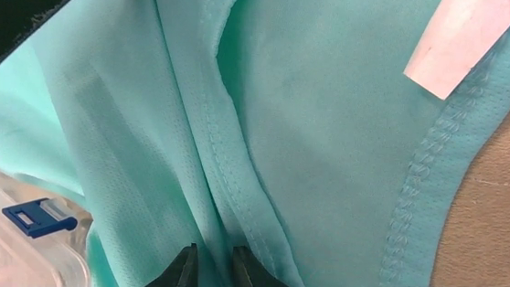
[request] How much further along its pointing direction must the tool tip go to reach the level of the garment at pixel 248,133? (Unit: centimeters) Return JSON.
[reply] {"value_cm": 2.5}
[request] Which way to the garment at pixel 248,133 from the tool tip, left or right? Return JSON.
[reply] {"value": "right"}
